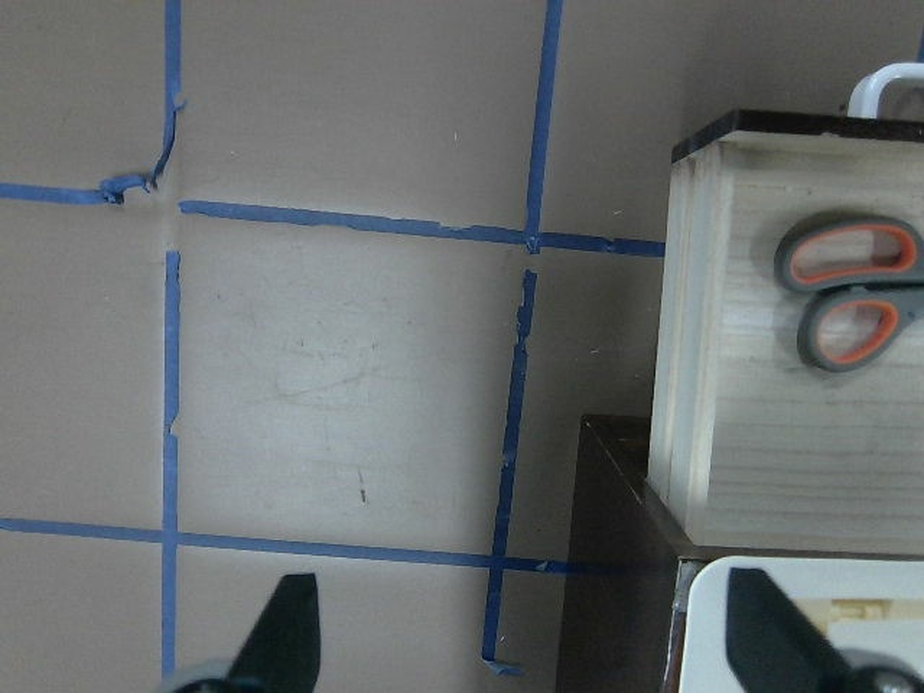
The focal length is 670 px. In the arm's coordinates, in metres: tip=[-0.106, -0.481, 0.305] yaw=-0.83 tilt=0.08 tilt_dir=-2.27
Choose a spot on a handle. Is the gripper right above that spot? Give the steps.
Handle: pixel (829, 244)
Spot straight below the gripper: (479, 349)
Error right in the picture ≈ 0.178 m
Error up in the picture ≈ 0.073 m
Picture right, in the arm's axes = (cos(yaw), sin(yaw)) = (cos(-0.83), sin(-0.83)) = (0.675, -0.738)
Picture up, in the arm's axes = (-sin(yaw), cos(yaw)) = (0.738, 0.675)
Move = error right * picture right + error up * picture up = 0.178 * (0.675, -0.738) + 0.073 * (0.738, 0.675) = (0.174, -0.082) m
Goal = tip + move = (-0.106, -0.481) + (0.174, -0.082) = (0.068, -0.563) m
Distance to move = sqrt(0.174^2 + (-0.082)^2) = 0.192 m
Lined up (within 0.02 m)? 0.192 >= 0.02, so no
